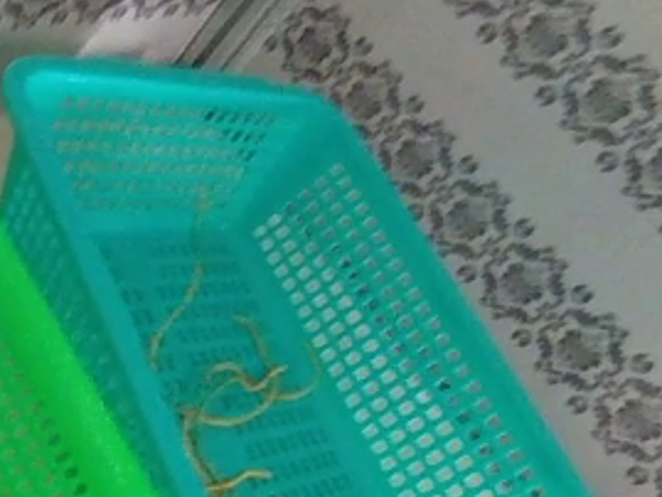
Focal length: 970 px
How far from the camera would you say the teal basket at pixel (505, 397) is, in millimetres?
Somewhere near 565 millimetres.

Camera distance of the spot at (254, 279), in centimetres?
Looks like 63.7 centimetres.

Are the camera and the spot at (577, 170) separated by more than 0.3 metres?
Yep.

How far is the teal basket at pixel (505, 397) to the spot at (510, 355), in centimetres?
I'd say 18.8 centimetres.

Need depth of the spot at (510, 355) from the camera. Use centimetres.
Looks like 75.0 centimetres.

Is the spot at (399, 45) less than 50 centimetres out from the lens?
Nope.

